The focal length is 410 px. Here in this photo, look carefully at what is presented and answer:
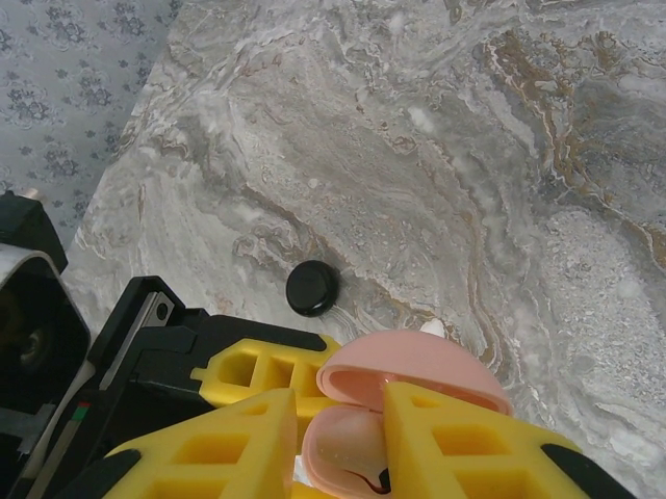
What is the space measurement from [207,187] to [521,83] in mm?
334

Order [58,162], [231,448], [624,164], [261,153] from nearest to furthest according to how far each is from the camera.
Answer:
[231,448], [624,164], [261,153], [58,162]

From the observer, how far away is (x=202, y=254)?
0.445 meters

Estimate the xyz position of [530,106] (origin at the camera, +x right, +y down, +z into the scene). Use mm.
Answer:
(149, -109, 307)

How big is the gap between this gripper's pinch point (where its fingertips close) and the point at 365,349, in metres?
0.014

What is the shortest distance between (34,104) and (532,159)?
61.1 centimetres

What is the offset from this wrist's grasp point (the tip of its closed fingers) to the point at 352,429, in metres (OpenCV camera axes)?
(0.003, 0.009, 0.007)

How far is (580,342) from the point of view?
0.258 m

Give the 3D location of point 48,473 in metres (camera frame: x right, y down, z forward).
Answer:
(-0.072, 0.057, 0.102)

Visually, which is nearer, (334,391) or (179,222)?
(334,391)

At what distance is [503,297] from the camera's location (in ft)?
0.940

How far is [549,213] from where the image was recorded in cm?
28.4

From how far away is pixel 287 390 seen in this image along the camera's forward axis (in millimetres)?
87

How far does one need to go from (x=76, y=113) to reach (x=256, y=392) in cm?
62.9

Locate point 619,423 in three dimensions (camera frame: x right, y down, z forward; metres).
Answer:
(0.170, 0.104, 0.239)

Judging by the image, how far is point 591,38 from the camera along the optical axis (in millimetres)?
295

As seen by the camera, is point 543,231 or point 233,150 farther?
point 233,150

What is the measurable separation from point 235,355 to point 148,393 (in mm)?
27

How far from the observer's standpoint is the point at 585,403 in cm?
25.0

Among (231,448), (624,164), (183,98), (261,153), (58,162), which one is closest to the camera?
(231,448)

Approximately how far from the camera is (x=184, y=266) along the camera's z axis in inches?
17.92

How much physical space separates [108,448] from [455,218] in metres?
0.271

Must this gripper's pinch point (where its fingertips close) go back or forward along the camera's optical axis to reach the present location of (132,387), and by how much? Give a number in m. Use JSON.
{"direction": "forward", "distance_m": 0.021}

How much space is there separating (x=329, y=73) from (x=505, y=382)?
32.7 cm

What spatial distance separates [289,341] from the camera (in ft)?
0.409

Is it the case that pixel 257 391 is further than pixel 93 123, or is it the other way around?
pixel 93 123

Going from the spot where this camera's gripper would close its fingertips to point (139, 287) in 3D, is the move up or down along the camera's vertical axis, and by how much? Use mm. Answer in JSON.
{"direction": "up", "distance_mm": 22}
